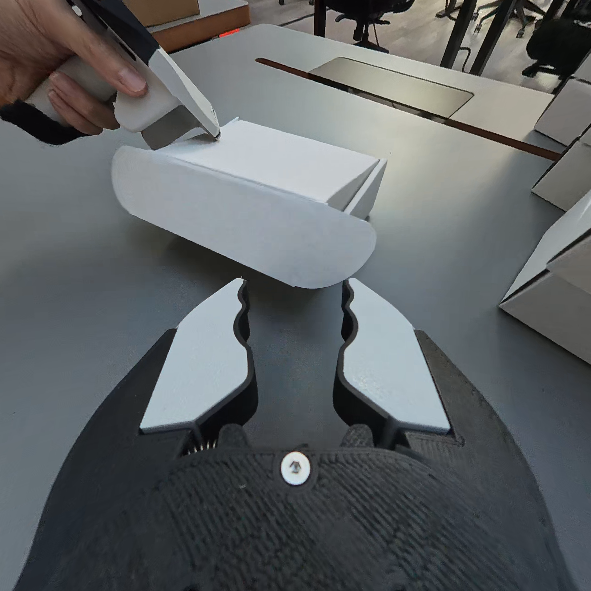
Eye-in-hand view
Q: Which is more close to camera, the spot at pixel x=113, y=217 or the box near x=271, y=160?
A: The box near x=271, y=160.
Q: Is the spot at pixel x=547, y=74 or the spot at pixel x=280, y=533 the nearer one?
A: The spot at pixel x=280, y=533.
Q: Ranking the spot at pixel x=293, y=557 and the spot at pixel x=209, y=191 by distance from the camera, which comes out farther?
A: The spot at pixel x=209, y=191.
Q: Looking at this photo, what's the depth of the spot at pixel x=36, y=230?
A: 25.0 centimetres.
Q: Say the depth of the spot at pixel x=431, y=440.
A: 5.9 centimetres.
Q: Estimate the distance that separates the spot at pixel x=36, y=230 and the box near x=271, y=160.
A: 25.5 centimetres.
